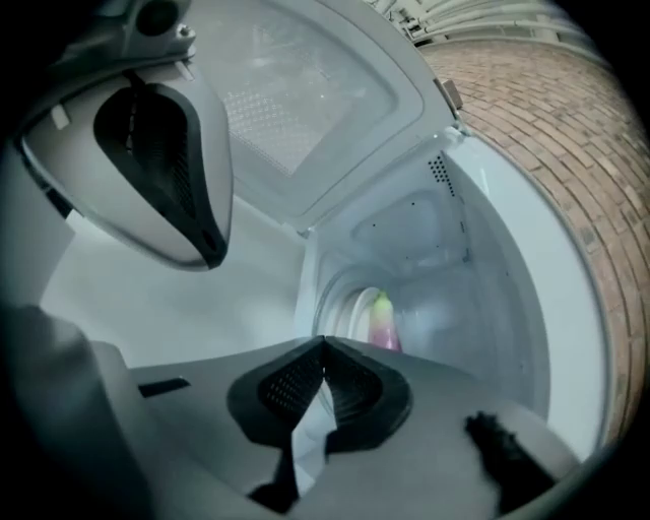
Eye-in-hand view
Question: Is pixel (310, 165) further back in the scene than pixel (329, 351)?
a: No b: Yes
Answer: b

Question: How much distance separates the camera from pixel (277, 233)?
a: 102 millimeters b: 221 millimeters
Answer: b

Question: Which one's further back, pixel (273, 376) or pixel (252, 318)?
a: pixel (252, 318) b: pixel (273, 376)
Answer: a

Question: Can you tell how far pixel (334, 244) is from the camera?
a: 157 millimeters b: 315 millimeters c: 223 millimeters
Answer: c

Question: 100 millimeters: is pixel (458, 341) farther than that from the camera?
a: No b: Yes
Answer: b

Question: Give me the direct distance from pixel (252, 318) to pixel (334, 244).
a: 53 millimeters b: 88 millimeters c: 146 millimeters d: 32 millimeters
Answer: c

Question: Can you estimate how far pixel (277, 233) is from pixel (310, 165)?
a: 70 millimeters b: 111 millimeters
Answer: b

